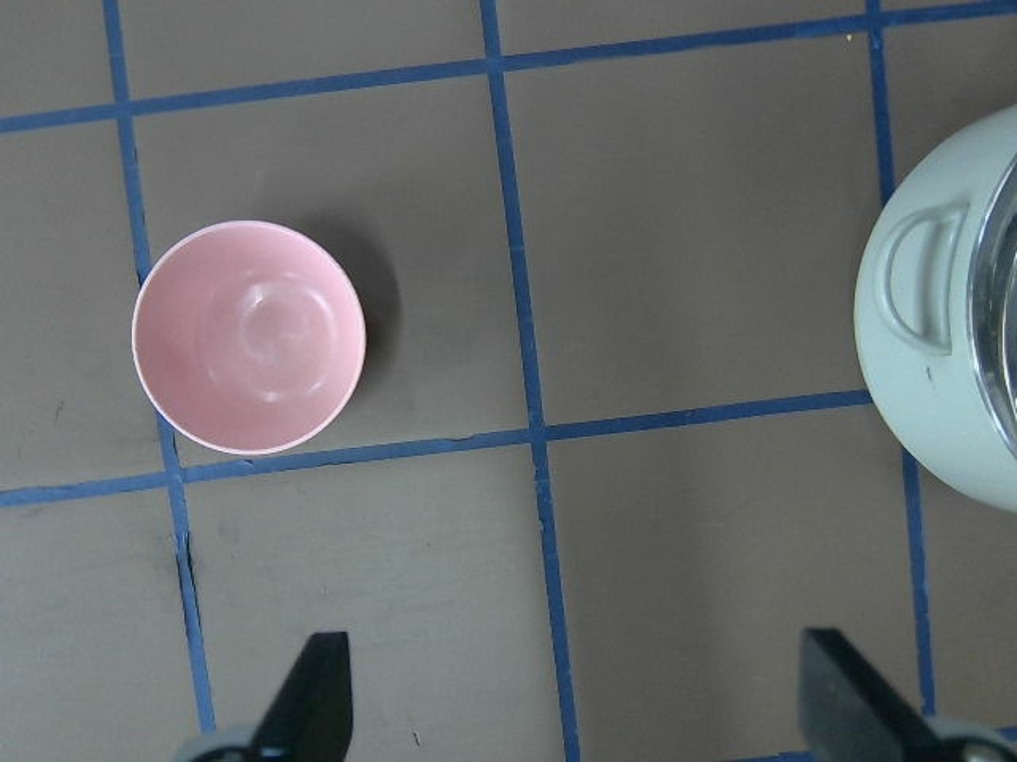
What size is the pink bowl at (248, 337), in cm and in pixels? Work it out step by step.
Real size ≈ 13.4 cm
Edge pixels: (248, 221), (248, 453)
Size in the image = 453 - 221 = 232 px
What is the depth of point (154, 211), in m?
0.474
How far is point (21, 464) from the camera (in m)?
0.483
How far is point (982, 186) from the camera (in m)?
0.352
